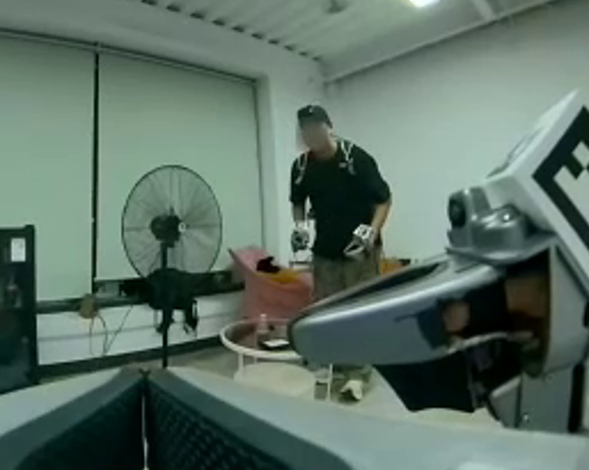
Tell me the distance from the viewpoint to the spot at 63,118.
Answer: 2.131 m
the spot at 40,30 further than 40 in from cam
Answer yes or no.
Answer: yes
